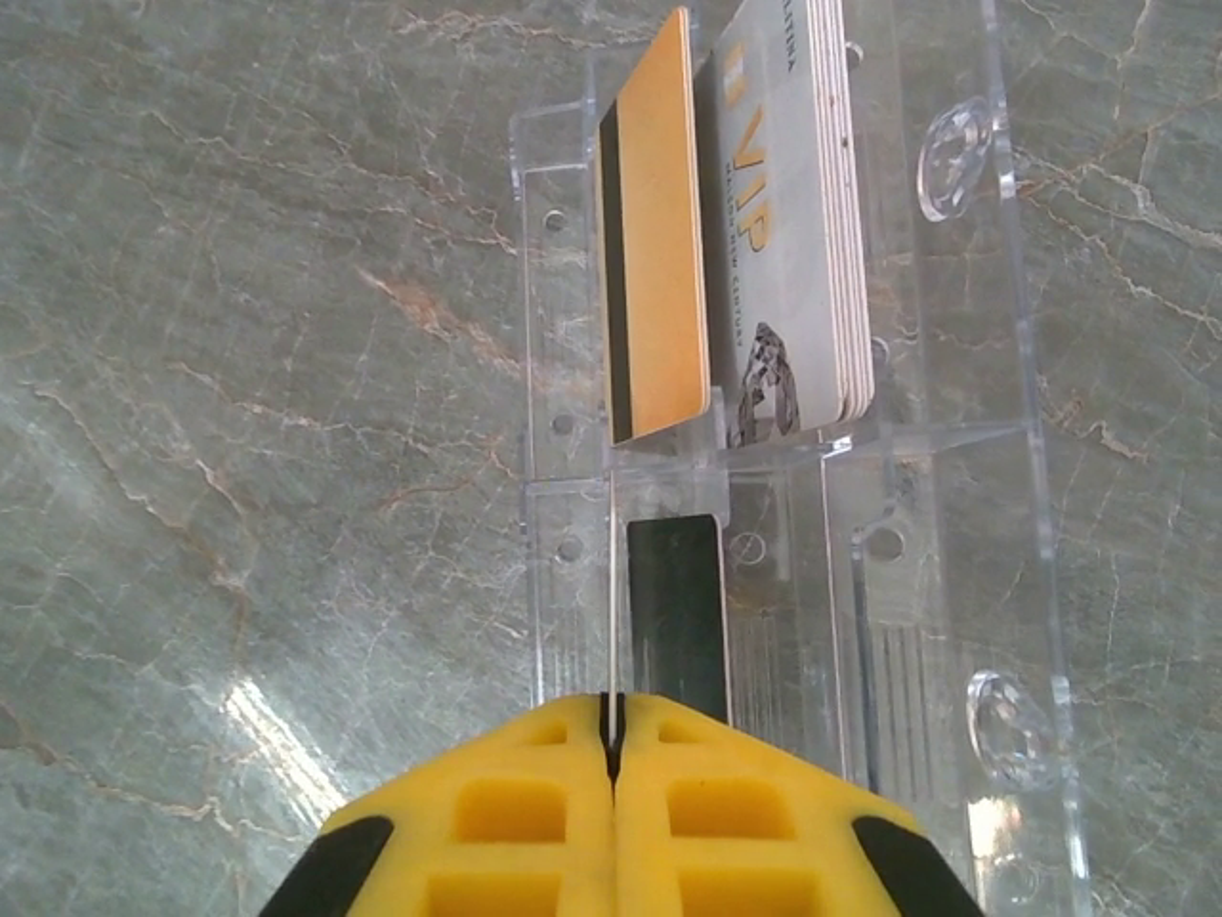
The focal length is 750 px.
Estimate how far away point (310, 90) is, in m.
0.242
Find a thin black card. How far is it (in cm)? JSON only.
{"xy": [678, 593], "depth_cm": 15.4}
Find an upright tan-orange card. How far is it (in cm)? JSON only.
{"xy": [659, 230], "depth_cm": 16.1}
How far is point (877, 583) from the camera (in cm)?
20.4
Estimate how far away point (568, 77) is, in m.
0.231
